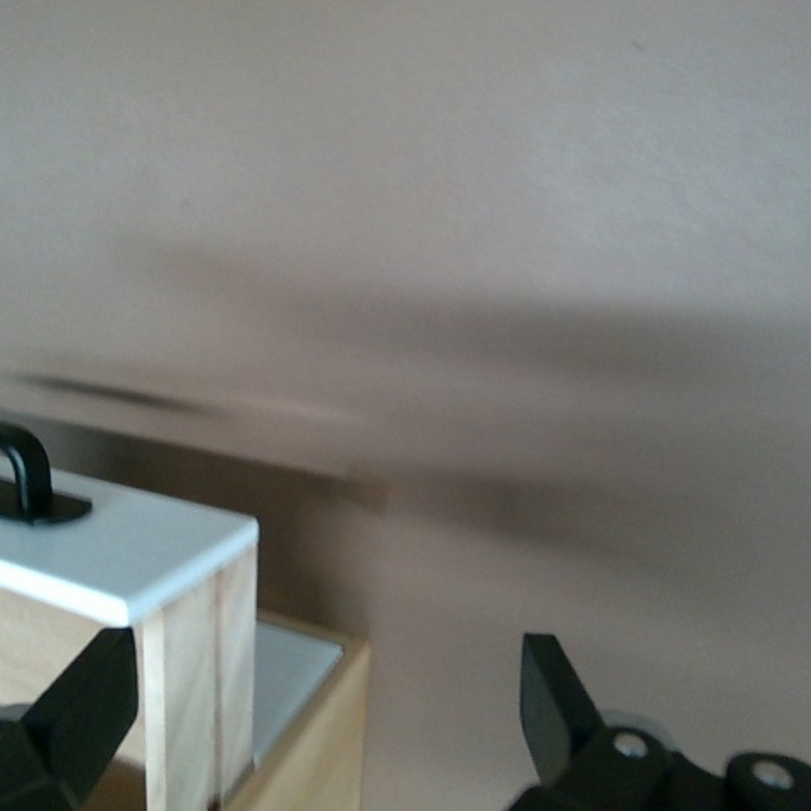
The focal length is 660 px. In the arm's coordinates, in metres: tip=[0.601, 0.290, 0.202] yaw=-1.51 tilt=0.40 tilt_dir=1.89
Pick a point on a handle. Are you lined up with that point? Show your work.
Handle: pixel (38, 502)
Where the gripper would land: (496, 443)
Offset right in the image ≈ -0.153 m
Offset up in the image ≈ 0.001 m
Image right, in the arm's axes = (cos(yaw), sin(yaw)) = (cos(-1.51), sin(-1.51)) = (0.061, -0.998)
Image up, in the arm's axes = (-sin(yaw), cos(yaw)) = (0.998, 0.061)
Move = offset right * image right + offset up * image up = -0.153 * (0.061, -0.998) + 0.001 * (0.998, 0.061) = (-0.008, 0.153) m
Target = tip + move = (0.601, 0.290) + (-0.008, 0.153) = (0.593, 0.443) m
Length of the move = sqrt((-0.008)^2 + 0.153^2) = 0.153 m
Lined up (within 0.02 m)? 0.153 >= 0.02, so no
